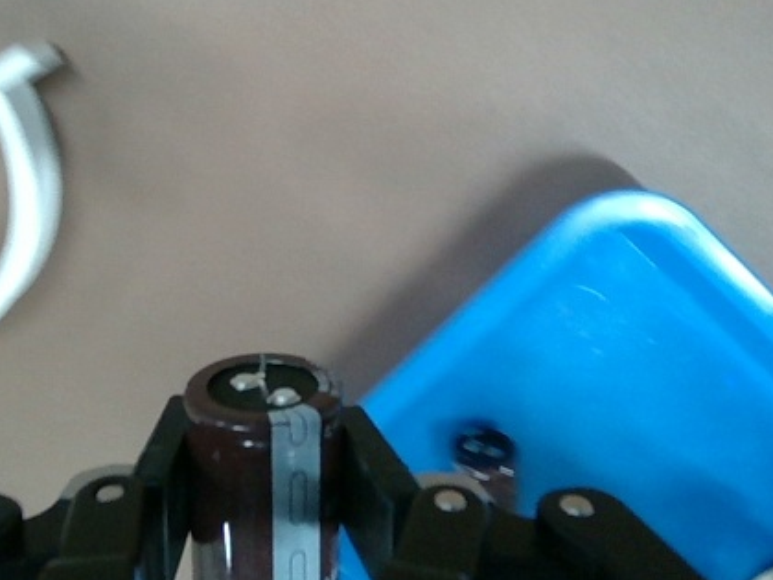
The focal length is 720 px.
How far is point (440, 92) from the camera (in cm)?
29.1
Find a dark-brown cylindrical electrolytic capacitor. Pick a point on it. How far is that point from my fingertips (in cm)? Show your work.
Where the fingertips would meet: pixel (270, 461), depth ≈ 16.4 cm
Dark-brown cylindrical electrolytic capacitor: pixel (265, 413), depth ≈ 13.0 cm
Ahead = object depth − fingertip depth = 13.0 − 16.4 = -3.4 cm
Right of the fingertips ≈ 0.1 cm
Down from the fingertips ≈ -2.2 cm
Straight-line distance = √(ahead² + right² + down²) = √((-3.4)² + 0.1² + (-2.2)²) = 4.1 cm
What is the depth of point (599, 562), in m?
0.098
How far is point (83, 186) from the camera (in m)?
0.307
